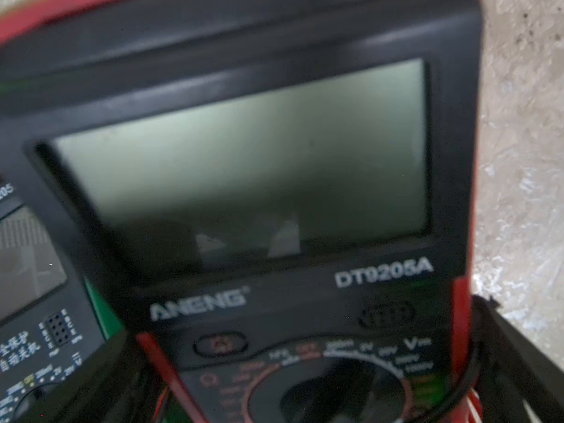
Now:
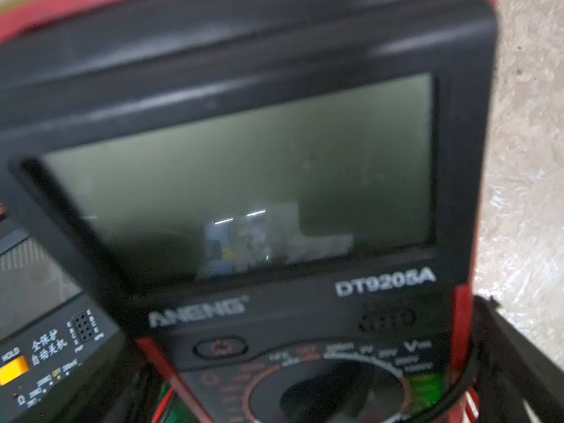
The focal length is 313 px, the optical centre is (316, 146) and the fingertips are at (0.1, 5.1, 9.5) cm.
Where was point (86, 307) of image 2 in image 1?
[62, 306]
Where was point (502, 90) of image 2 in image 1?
[537, 58]
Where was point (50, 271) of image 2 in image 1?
[21, 265]
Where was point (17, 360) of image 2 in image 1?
out of view
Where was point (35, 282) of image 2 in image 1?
[3, 277]
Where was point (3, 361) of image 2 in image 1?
out of view
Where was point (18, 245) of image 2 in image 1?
out of view
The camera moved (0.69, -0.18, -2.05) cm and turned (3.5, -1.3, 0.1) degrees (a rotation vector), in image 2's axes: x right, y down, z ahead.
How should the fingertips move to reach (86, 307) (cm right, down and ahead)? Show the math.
In image 1: (62, 306)
Lens distortion: small
With the camera's turn undone = (62, 306) rotated by (-3.5, 1.3, -0.1) degrees = (66, 328)
Shift in y = 328 - 307 = 21 px
Pixels from centre = 328 - 146 = 182 px
Depth = (focal length * move down - pixels from centre * move ahead) / shift = (313 * (-0.18) - 182 * (-2.05)) / 21 = (-56.34 - (-373.1)) / 21 = 316.76 / 21 = 15.1 cm
Right of the camera ~ -11.1 cm
Down from the camera ~ 7.3 cm
Offset = (right, down, depth) - fingertips = (-11.1, 7.3, 15.1) - (0.1, 5.1, 9.5) = (-11.2, 2.2, 5.6) cm
Would the fingertips close on that exact spot? no
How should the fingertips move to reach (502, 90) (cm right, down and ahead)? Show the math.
In image 1: (537, 58)
Lens distortion: small
With the camera's turn undone = (537, 58) rotated by (-3.5, 1.3, -0.1) degrees = (544, 77)
Shift in x = 544 - 502 = 42 px
Pixels from centre = 544 - 316 = 228 px
Depth = (focal length * move right - pixels from centre * move ahead) / shift = (313 * 0.69 - 228 * (-2.05)) / 42 = (215.97 - (-467.4)) / 42 = 683.37 / 42 = 16.3 cm
Right of the camera ~ 9.7 cm
Down from the camera ~ -2.7 cm
Offset = (right, down, depth) - fingertips = (9.7, -2.7, 16.3) - (0.1, 5.1, 9.5) = (9.6, -7.8, 6.8) cm
Would the fingertips close on that exact spot? no
